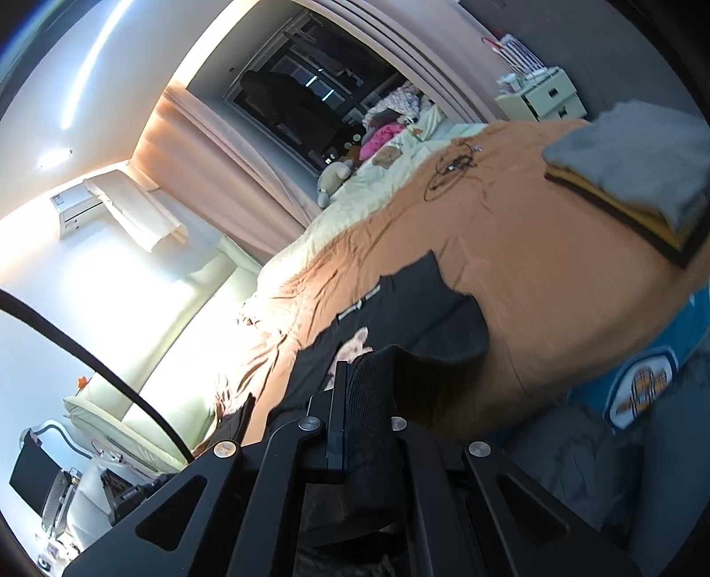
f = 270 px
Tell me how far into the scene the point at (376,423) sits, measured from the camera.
Around 85 mm.

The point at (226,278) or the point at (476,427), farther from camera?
Probably the point at (226,278).

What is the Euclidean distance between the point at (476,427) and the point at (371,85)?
Approximately 2751 mm.

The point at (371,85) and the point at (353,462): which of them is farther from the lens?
The point at (371,85), I'd say.

